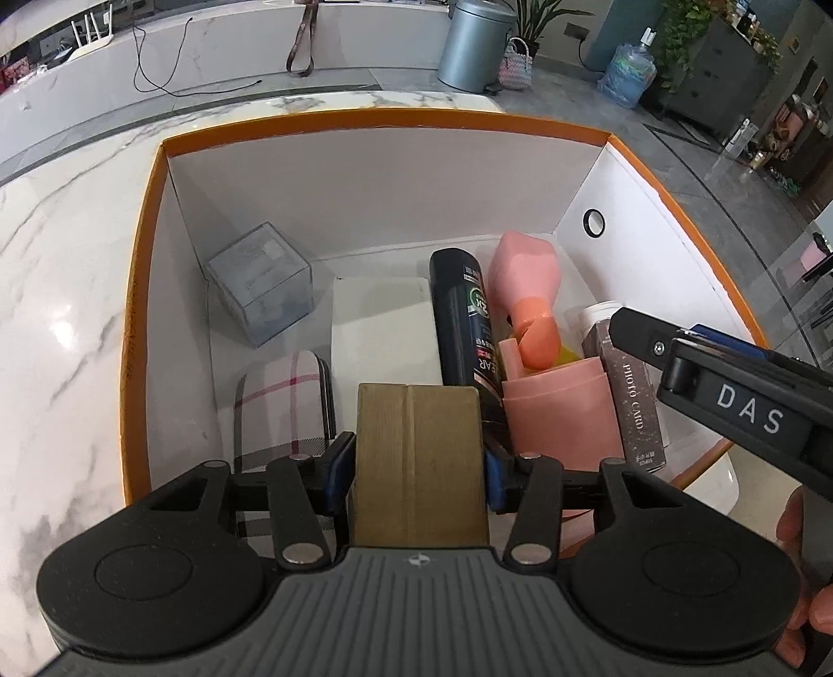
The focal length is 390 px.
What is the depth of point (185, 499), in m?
0.077
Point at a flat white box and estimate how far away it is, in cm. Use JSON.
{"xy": [383, 334], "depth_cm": 20.6}
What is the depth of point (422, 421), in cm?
11.4
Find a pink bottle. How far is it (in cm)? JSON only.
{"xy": [526, 281], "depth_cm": 23.6}
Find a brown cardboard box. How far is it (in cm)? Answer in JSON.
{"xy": [417, 443], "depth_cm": 11.0}
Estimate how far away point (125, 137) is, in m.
0.302
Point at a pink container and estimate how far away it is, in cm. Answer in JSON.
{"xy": [557, 412], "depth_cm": 18.1}
